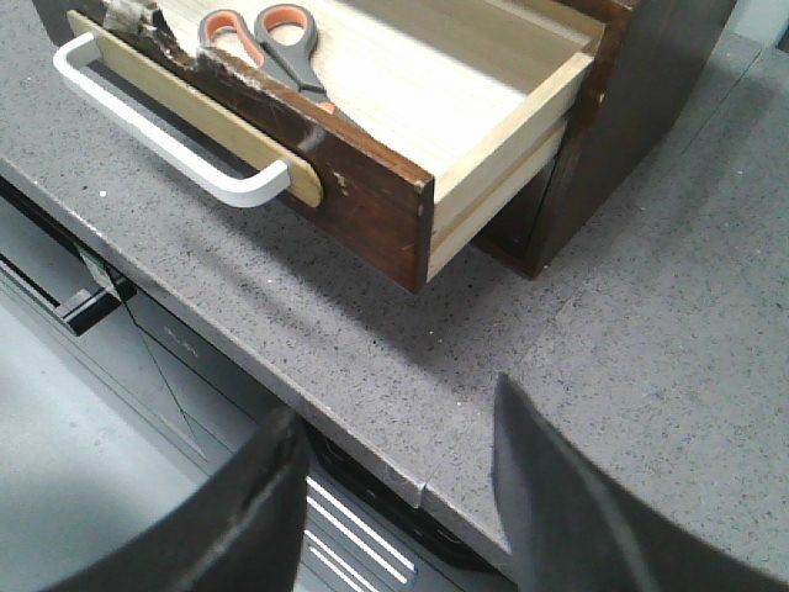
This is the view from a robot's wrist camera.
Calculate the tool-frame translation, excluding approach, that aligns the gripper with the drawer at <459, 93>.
right: 3.7 centimetres and up: 4.8 centimetres

